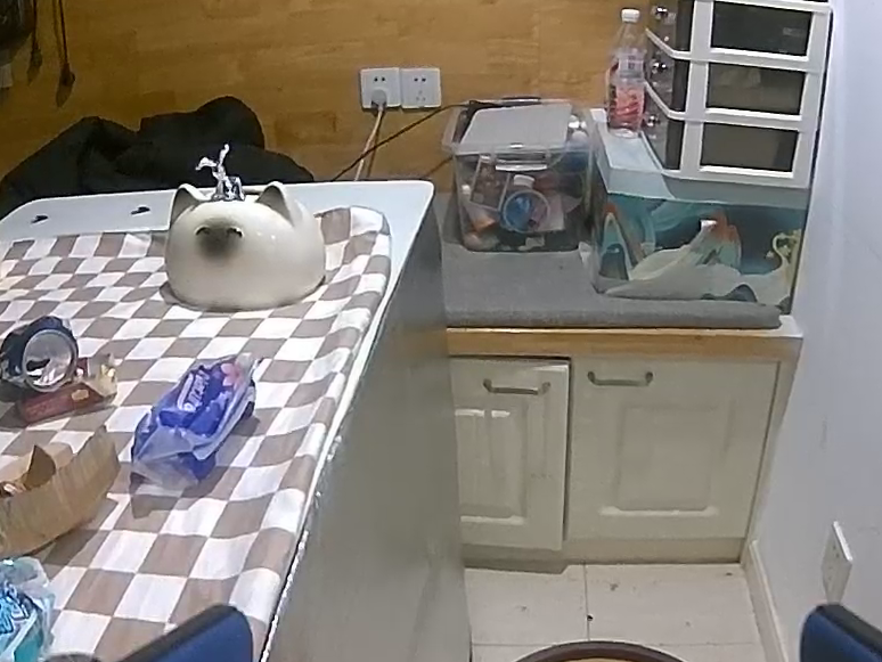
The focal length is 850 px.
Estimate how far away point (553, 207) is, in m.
1.466
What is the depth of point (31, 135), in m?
1.694
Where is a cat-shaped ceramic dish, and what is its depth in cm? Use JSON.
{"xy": [233, 252], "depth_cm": 79.5}
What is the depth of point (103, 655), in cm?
43.3
